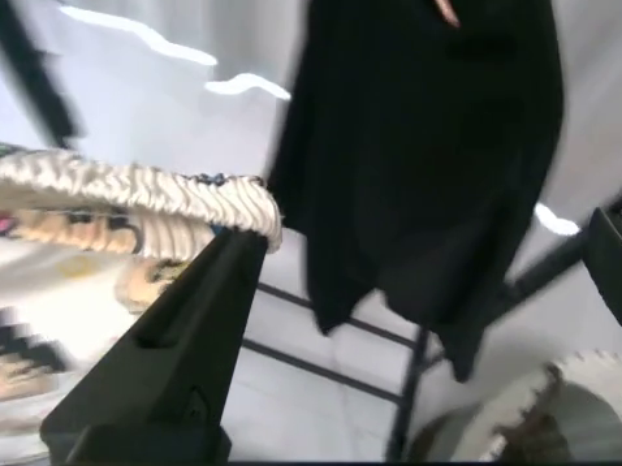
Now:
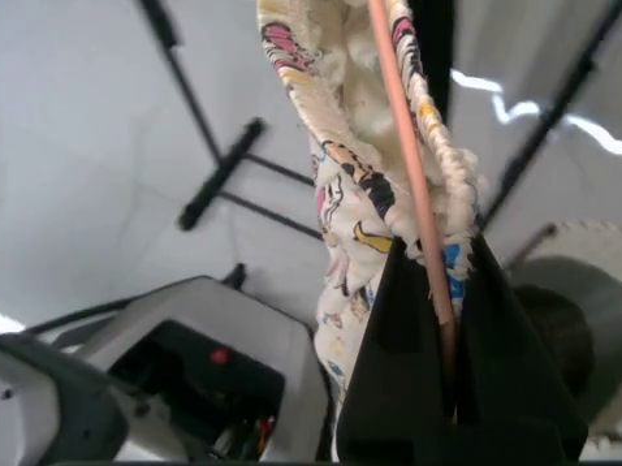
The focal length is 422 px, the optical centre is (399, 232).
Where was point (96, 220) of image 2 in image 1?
out of view
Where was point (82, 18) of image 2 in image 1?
out of view
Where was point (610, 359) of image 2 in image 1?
out of view
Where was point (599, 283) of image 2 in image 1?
[582, 397]
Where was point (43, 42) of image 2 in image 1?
out of view
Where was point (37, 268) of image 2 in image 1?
out of view
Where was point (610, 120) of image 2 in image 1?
[553, 198]
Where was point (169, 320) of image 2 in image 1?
out of view
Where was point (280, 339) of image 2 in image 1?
out of view
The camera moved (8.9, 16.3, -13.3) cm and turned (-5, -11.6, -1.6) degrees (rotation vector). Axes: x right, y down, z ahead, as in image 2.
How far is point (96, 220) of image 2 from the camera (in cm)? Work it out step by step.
Match in image 1: out of view, so can't triangulate
Depth ≈ 110.7 cm
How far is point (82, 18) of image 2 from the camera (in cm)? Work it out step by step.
Match in image 1: out of view, so can't triangulate
Depth ≈ 139.3 cm
